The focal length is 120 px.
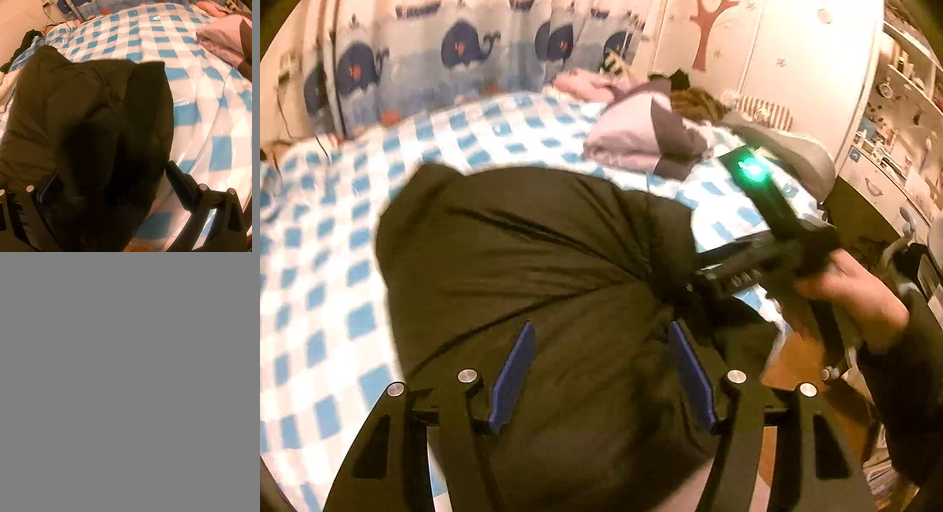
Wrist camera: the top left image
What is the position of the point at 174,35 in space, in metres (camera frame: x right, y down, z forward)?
(0.201, -0.359, 0.344)

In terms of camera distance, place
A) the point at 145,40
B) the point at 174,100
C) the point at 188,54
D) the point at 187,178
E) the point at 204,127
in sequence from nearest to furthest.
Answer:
the point at 187,178 < the point at 204,127 < the point at 174,100 < the point at 188,54 < the point at 145,40

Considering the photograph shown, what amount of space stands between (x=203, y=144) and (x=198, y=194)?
0.117 meters

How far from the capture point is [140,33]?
14.80 inches

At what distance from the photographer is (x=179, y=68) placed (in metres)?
0.249

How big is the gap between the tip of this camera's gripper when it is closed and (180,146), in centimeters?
9.9

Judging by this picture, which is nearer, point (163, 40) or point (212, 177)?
point (212, 177)

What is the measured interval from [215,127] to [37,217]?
236 mm

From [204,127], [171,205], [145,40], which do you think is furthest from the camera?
[145,40]

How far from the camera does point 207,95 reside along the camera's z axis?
19.0 centimetres

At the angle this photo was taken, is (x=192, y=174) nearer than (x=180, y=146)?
Yes

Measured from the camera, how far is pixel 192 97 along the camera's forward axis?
198mm

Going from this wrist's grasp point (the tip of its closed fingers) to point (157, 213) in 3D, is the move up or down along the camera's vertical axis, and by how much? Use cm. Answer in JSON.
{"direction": "down", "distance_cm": 7.8}

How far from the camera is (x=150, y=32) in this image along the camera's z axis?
1.205 ft

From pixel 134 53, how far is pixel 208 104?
0.258 meters

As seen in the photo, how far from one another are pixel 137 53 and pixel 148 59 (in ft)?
0.209

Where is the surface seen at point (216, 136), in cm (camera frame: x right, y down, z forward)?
(14.7, 1.4, 15.1)

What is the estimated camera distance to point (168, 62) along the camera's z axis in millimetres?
266

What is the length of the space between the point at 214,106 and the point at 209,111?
1.8 centimetres

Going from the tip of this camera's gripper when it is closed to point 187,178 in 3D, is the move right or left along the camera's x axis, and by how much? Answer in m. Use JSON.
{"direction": "right", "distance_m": 0.059}

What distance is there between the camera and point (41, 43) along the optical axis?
0.543 metres

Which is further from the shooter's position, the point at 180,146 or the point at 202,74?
the point at 202,74

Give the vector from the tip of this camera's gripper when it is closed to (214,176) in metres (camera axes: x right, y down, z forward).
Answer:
(0.140, 0.031, 0.001)

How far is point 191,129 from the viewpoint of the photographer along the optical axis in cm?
17.1

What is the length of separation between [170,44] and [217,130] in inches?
12.52

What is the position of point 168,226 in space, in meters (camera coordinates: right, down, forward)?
(0.065, 0.140, 0.115)

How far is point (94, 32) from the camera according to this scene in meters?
0.516
